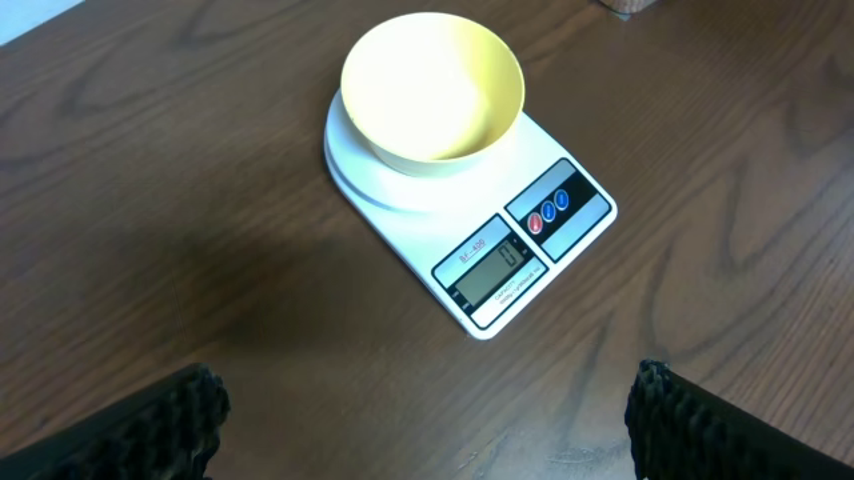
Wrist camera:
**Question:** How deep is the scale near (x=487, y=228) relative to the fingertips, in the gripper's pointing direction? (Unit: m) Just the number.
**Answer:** 0.214

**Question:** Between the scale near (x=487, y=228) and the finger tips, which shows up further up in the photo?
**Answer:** the scale near (x=487, y=228)

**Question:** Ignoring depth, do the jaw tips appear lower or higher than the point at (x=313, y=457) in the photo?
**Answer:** higher

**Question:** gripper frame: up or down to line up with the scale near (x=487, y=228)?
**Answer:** down

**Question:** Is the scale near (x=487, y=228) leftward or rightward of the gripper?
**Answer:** right

